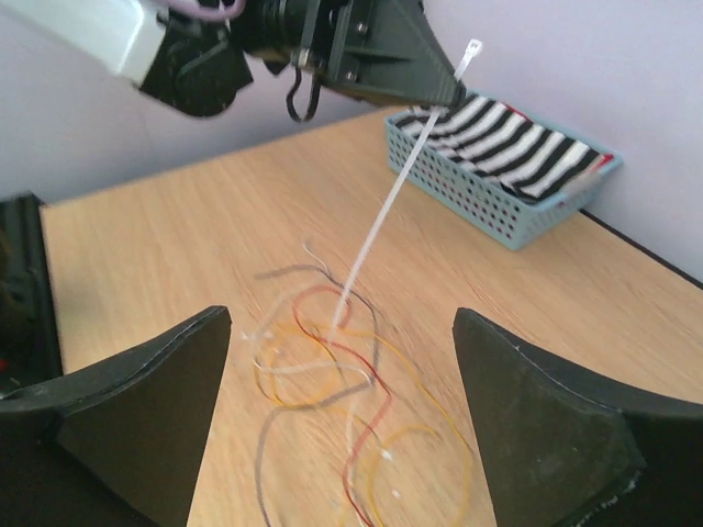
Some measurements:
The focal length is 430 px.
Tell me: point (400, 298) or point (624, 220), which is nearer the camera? point (400, 298)
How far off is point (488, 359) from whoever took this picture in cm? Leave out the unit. 11.6
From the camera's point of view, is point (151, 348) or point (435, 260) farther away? point (435, 260)
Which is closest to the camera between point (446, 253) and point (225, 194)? point (446, 253)
